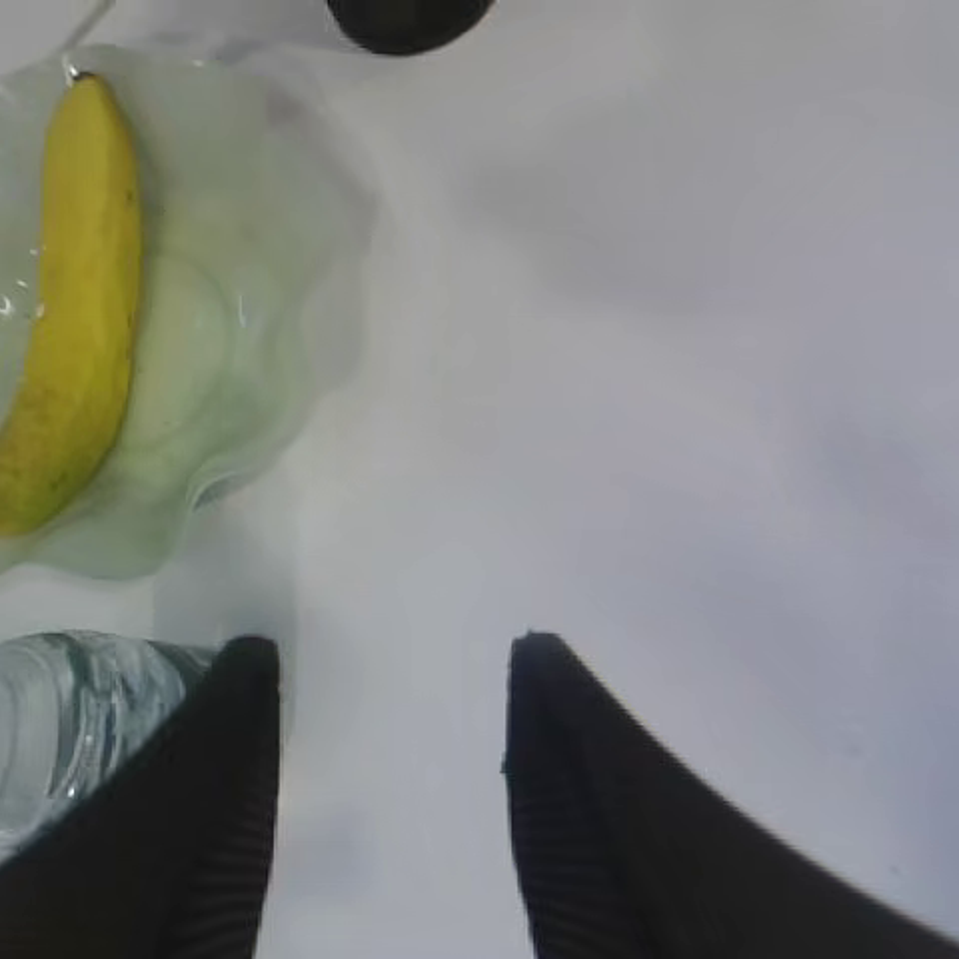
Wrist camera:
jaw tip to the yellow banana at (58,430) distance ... 0.282 m
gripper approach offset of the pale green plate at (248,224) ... 0.312 m
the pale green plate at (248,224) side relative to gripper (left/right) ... left
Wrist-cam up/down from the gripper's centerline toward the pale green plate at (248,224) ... up
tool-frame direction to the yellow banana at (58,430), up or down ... down
